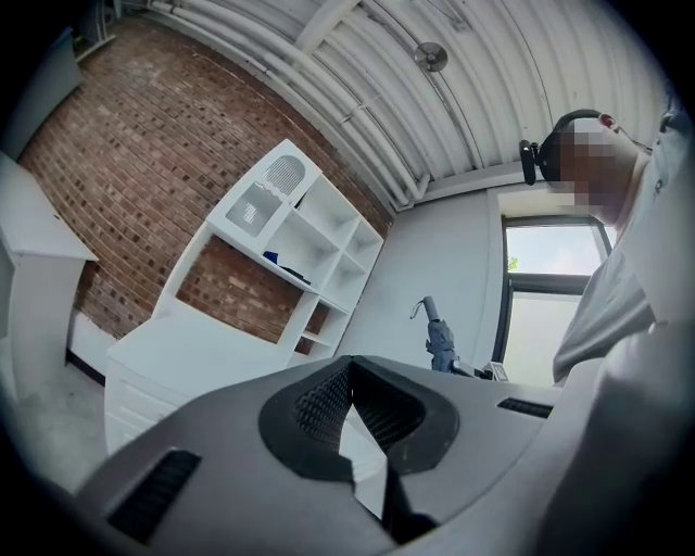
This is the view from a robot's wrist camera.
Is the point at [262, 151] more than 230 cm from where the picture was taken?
no

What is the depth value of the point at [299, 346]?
roughly 115.8 cm

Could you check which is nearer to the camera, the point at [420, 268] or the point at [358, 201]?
the point at [420, 268]

